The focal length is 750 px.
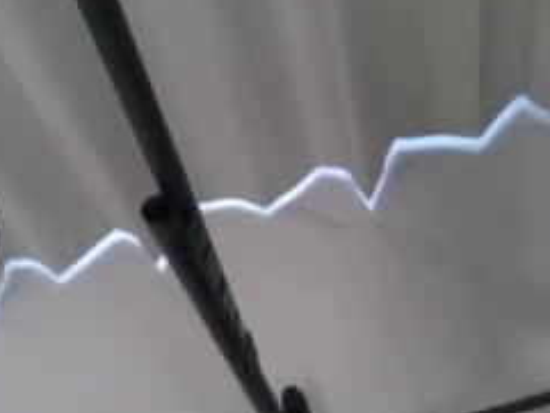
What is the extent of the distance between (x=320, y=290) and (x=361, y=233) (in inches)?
5.25

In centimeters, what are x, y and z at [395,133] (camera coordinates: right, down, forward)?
(21.8, -13.2, 137.8)

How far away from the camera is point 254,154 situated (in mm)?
1335

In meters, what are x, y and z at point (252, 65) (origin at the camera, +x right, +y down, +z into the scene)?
(-0.038, -0.225, 1.193)

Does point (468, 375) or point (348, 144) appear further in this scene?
point (348, 144)

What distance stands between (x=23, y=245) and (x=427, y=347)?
0.73 metres

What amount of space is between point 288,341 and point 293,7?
1.749ft

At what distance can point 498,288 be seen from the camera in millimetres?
1228

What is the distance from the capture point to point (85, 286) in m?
1.34

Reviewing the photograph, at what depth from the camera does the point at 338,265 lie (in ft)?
4.27

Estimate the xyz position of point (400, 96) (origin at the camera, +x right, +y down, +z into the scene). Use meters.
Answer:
(0.216, -0.189, 1.318)

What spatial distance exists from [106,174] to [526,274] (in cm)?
71.7

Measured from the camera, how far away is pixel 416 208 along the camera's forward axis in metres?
1.34

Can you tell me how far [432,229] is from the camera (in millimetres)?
1313

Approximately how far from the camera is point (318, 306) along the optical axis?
1258mm

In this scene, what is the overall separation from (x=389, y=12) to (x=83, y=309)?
727 mm

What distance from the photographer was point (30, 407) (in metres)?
1.22

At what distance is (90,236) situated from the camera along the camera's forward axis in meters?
1.36

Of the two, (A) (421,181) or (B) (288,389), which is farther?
(A) (421,181)

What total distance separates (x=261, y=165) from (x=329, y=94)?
0.19 metres
